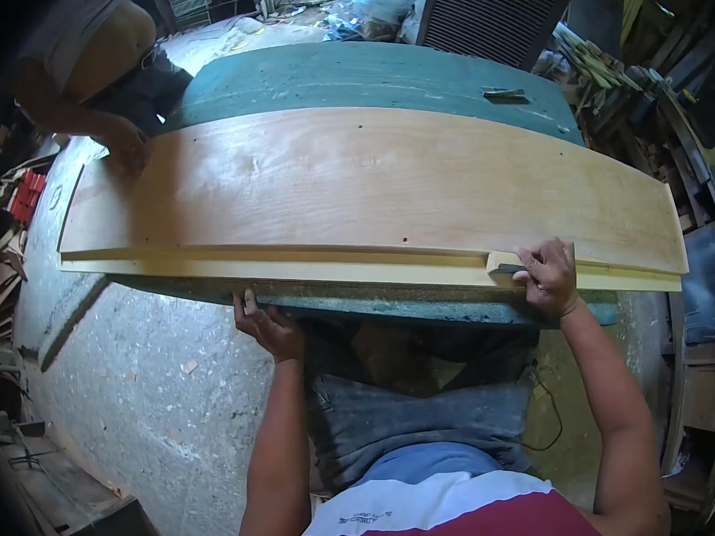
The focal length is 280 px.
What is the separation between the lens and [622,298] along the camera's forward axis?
3.454 ft

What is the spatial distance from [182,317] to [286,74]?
108.7 cm

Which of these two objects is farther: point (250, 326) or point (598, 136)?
point (598, 136)

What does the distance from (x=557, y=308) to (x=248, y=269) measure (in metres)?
0.513

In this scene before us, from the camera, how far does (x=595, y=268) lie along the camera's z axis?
0.432 metres

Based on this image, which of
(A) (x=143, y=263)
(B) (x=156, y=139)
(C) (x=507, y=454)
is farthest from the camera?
(B) (x=156, y=139)

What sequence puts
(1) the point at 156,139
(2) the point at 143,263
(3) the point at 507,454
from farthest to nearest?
(1) the point at 156,139 > (2) the point at 143,263 > (3) the point at 507,454

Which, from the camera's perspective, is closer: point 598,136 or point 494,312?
point 494,312

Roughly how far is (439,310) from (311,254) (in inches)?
8.96

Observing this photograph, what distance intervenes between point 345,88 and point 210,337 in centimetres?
108.7

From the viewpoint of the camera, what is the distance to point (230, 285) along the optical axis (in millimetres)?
468

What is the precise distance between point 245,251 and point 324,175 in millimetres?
185

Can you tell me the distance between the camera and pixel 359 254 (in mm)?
444

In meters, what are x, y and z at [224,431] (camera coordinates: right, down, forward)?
(-0.601, 0.695, 0.985)

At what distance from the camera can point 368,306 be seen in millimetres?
455

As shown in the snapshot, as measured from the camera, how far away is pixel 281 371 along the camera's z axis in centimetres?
46.4

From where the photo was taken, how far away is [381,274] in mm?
448

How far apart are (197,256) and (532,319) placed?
616 millimetres

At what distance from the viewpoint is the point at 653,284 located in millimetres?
410

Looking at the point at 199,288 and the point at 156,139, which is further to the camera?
the point at 156,139

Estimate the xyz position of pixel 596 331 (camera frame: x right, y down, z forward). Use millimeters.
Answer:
(364, 94, 310)

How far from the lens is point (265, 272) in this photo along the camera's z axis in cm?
45.3

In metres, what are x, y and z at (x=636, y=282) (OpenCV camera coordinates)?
(0.652, 0.024, 0.417)
